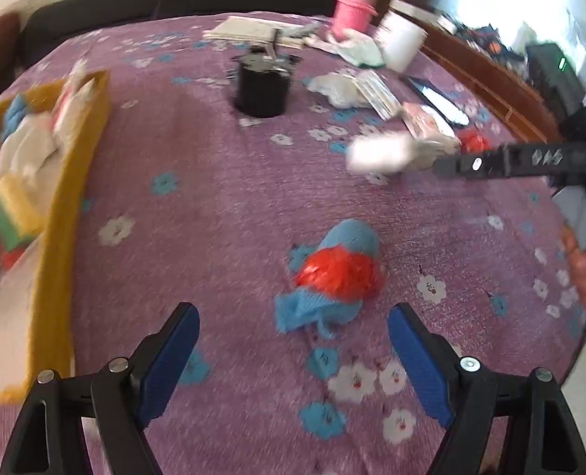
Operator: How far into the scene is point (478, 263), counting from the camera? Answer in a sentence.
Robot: From the viewpoint of this photo, point (478, 263) is 201 mm away.
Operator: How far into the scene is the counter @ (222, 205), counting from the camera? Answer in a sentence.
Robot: From the viewpoint of this photo, the counter @ (222, 205) is 190 mm away.
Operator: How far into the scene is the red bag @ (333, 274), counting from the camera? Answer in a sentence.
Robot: From the viewpoint of this photo, the red bag @ (333, 274) is 137 mm away.
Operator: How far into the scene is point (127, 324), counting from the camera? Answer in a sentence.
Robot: From the viewpoint of this photo, point (127, 324) is 130 mm away.
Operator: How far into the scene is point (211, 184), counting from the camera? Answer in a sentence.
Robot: From the viewpoint of this photo, point (211, 184) is 200 mm away.
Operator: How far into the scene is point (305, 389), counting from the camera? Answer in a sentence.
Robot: From the viewpoint of this photo, point (305, 389) is 129 mm away.
